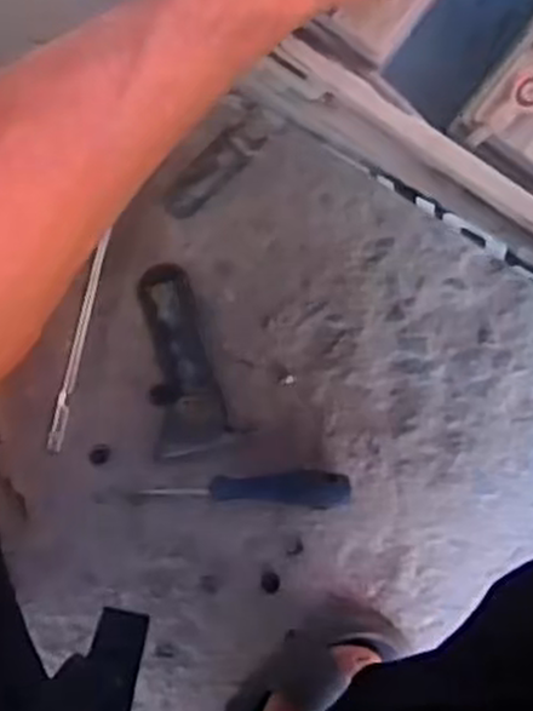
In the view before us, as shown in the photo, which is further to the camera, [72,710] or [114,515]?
[114,515]

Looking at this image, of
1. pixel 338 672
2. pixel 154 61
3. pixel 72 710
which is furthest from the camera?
pixel 338 672

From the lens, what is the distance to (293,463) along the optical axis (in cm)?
71.4

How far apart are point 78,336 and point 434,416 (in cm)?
27.5

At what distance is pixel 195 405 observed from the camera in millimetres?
691

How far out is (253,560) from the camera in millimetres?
721

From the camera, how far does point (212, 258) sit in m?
0.69

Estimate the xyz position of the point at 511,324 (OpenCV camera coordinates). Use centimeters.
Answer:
(17.9, -2.3, 70.2)

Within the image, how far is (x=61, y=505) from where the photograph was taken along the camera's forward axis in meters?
0.71

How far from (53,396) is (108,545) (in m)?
0.12

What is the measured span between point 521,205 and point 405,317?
0.934 feet

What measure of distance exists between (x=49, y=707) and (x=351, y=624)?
0.31 meters

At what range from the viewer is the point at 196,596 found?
28.71 inches

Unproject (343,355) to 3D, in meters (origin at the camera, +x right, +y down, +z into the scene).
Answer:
(0.057, 0.000, 0.705)

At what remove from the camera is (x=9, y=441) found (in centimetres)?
70.2

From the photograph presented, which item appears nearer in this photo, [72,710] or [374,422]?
[72,710]

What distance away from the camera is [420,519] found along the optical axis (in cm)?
71.6

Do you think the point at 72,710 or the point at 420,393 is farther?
the point at 420,393

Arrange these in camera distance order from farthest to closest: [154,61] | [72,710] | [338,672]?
[338,672], [72,710], [154,61]

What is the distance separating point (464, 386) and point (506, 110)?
334 mm

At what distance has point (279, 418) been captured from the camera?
0.71m

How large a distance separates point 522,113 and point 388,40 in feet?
0.22

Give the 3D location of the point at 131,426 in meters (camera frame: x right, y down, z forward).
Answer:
(-0.104, 0.055, 0.711)
